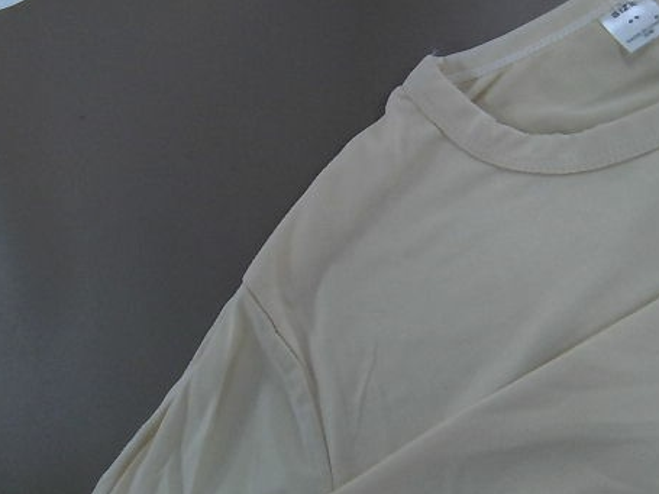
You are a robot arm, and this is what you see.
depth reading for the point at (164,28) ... 40.1 centimetres
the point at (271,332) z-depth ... 31.3 centimetres
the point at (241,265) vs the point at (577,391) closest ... the point at (577,391)
